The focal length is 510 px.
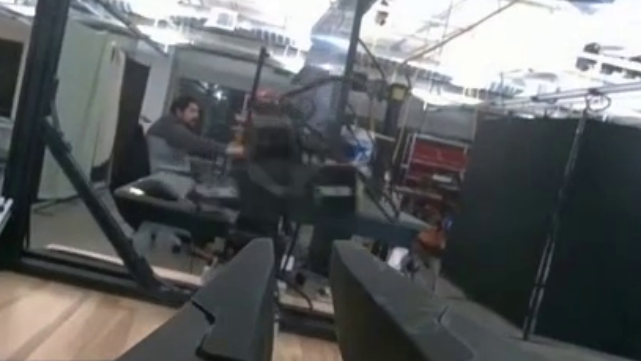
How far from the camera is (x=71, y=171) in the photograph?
2.393ft

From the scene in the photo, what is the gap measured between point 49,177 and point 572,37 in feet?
15.90

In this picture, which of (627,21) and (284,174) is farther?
(627,21)

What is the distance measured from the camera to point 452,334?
0.07 metres

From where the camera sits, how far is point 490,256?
14.075 feet

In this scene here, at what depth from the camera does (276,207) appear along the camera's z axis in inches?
21.53

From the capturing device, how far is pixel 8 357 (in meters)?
0.49

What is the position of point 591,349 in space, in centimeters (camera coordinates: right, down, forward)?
(190.5, 119.6, 392.2)

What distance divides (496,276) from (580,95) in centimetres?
181.0

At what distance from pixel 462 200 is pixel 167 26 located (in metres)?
3.06

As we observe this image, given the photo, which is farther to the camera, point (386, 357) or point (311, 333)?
point (311, 333)

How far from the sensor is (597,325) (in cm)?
391.7

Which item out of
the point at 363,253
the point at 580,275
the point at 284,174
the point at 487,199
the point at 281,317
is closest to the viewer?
the point at 363,253

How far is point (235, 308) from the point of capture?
7.3 centimetres

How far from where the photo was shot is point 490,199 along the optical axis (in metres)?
4.39

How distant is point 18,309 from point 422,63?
449.4 centimetres

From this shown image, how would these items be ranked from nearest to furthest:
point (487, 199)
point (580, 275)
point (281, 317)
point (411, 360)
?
point (411, 360) < point (281, 317) < point (580, 275) < point (487, 199)

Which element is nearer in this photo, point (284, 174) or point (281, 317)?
point (284, 174)

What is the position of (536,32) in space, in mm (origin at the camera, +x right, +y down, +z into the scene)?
(1848, -1286, 4675)

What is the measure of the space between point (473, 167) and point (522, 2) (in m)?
1.47

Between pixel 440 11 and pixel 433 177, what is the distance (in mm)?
1449

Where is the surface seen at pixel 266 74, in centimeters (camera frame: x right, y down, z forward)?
(-48.2, -93.5, 451.6)

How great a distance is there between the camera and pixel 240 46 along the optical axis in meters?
4.54
